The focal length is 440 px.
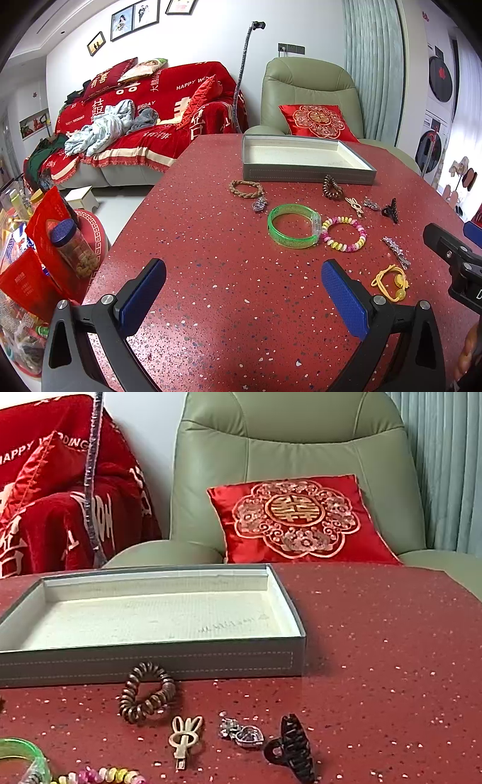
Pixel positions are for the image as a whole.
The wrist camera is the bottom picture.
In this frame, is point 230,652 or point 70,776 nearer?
point 70,776

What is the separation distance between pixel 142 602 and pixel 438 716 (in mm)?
349

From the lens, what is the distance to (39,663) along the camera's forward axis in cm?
33.1

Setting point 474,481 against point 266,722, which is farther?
point 474,481

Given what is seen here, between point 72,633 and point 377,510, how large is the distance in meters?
1.059

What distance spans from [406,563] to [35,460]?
1.009 m

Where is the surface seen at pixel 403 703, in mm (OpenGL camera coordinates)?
(131, -86, -322)

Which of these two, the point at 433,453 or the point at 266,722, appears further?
the point at 433,453

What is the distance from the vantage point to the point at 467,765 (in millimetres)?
252

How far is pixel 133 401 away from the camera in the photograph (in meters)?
1.690

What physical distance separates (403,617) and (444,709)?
0.611 ft

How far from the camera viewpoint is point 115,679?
1.127 ft

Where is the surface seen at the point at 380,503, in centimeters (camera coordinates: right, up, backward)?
(41.8, 27.0, -127.2)

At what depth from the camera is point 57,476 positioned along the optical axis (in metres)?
1.128

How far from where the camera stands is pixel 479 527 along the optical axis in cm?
113.1

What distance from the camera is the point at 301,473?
4.168 ft

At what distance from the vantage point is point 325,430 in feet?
4.301
